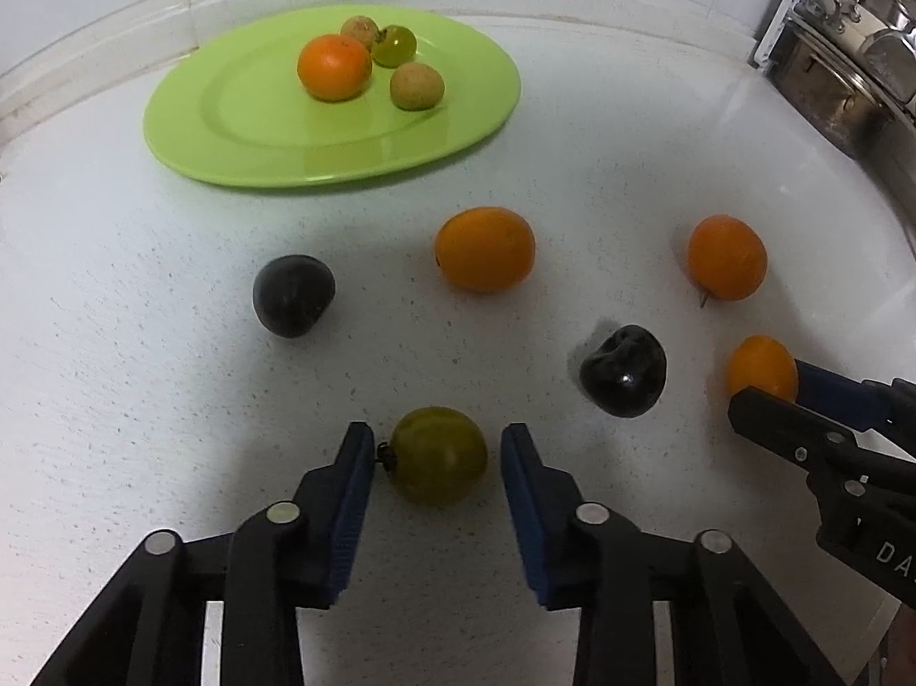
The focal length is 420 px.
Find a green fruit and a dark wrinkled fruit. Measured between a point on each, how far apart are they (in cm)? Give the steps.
Green fruit: pixel (435, 454), depth ≈ 10.6 cm
Dark wrinkled fruit: pixel (294, 286), depth ≈ 12.8 cm
Difference across the image ≈ 6.4 cm
Depth difference = 12.8 - 10.6 = 2.2 cm
Total distance = √(difference across the image² + depth difference²) = √(6.4² + 2.2²) = 6.8 cm
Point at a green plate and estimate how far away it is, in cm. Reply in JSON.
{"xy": [233, 116], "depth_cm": 19.5}
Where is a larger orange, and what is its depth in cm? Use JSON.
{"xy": [332, 66], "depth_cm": 18.3}
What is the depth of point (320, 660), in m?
0.09
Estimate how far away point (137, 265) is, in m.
0.15
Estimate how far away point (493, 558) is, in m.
0.11
